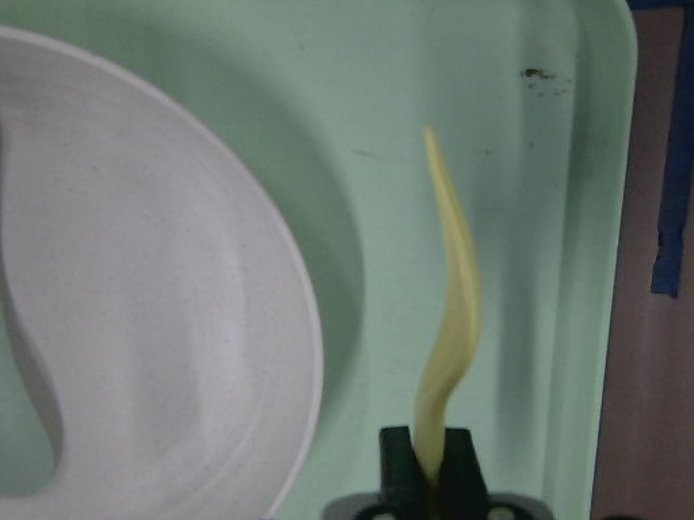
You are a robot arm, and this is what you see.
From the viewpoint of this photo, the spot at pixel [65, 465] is 23.2 cm away.
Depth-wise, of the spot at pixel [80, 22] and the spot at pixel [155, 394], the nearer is the spot at pixel [80, 22].
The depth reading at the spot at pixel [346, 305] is 21.9 cm.
